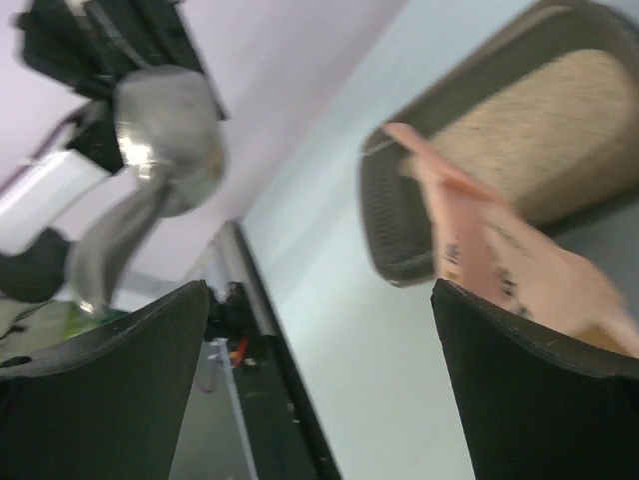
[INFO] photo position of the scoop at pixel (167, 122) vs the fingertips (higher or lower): higher
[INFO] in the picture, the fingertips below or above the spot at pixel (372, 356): above
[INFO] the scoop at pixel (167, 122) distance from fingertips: 11.9 centimeters
